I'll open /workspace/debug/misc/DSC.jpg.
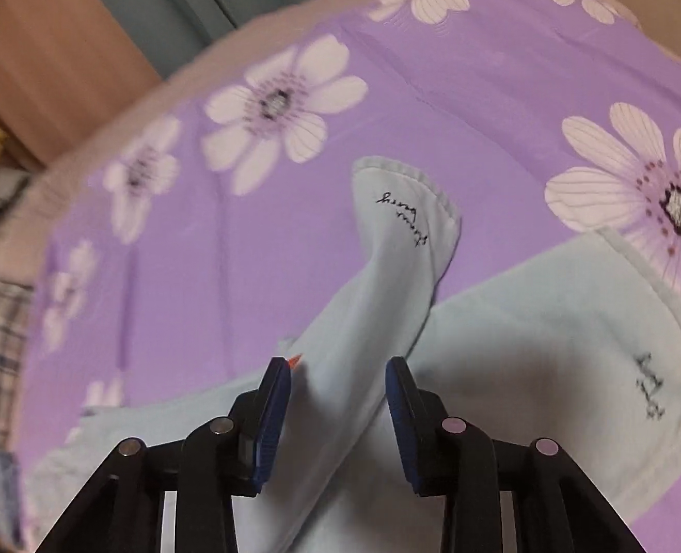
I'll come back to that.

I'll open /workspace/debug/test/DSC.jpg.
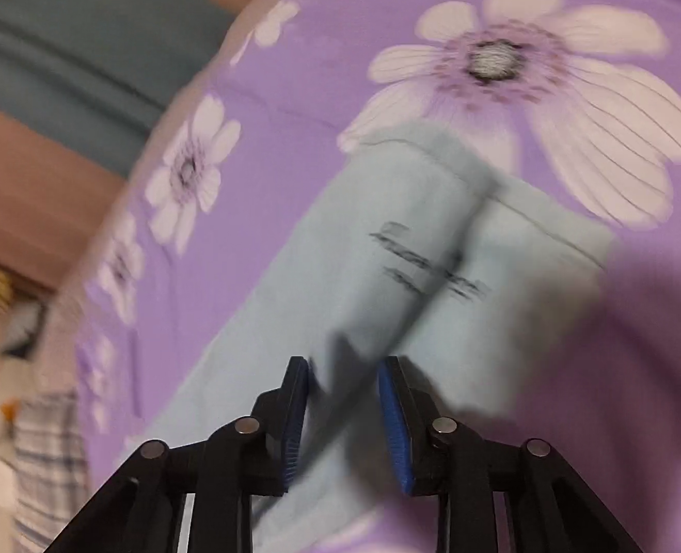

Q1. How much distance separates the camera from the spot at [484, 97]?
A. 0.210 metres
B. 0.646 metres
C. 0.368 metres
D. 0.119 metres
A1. D

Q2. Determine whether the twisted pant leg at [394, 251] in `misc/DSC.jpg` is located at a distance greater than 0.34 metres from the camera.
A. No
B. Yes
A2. A

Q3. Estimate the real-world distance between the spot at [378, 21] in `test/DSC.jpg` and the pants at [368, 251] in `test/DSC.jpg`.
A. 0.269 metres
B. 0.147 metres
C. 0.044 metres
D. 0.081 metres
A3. A

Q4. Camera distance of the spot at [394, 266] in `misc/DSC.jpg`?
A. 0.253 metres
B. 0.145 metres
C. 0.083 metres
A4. B

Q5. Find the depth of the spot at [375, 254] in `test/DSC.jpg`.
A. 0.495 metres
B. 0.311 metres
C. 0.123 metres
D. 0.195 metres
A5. C

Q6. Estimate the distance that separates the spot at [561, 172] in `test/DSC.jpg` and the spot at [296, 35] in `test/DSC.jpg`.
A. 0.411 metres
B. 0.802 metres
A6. A

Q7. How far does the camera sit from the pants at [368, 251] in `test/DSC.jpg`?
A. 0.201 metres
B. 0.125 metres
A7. B

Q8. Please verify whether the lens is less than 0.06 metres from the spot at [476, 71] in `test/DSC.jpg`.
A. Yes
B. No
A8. B

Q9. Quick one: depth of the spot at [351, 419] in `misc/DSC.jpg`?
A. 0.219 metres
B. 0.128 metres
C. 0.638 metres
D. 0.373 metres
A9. B

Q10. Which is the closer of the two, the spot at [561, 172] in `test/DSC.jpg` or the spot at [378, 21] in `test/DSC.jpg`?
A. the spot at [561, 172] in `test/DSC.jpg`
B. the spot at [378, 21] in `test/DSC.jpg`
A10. A

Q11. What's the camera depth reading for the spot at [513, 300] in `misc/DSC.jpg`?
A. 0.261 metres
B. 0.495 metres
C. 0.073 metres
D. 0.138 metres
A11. D

